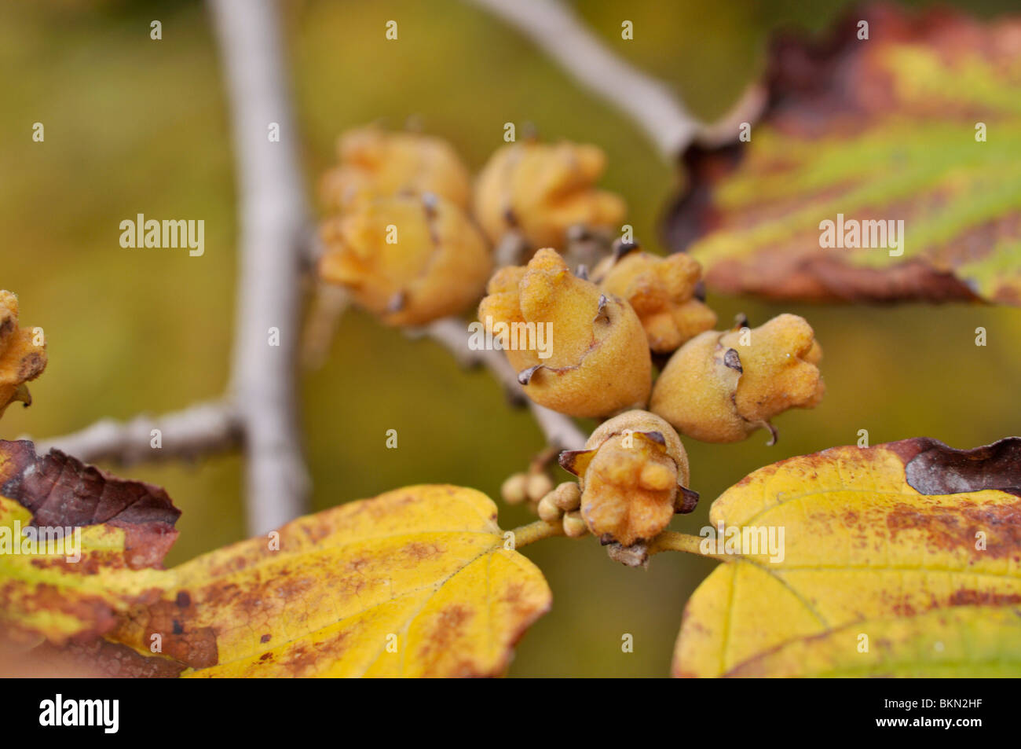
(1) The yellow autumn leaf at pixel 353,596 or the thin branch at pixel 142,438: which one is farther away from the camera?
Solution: The thin branch.
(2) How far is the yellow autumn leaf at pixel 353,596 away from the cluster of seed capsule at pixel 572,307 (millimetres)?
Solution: 26 millimetres.
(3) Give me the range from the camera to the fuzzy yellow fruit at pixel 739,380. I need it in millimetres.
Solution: 96 millimetres.
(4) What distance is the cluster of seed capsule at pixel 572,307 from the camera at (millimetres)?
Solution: 94 millimetres.
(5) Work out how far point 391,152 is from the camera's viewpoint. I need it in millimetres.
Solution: 131 millimetres.
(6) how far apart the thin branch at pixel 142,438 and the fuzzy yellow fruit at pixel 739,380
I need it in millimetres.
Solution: 57 millimetres.
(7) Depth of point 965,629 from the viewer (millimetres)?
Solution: 88 millimetres.
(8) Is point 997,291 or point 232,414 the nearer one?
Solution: Point 997,291.
